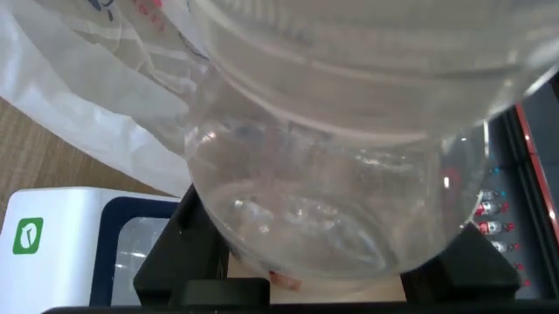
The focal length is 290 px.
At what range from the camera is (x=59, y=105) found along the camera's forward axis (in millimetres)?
142

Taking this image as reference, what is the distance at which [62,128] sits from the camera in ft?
0.474

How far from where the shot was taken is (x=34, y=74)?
0.132 metres

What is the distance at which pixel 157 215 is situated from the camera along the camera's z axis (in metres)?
0.178

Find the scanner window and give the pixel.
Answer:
[131,253]

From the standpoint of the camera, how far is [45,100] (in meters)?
0.138

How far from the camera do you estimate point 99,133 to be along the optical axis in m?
0.152
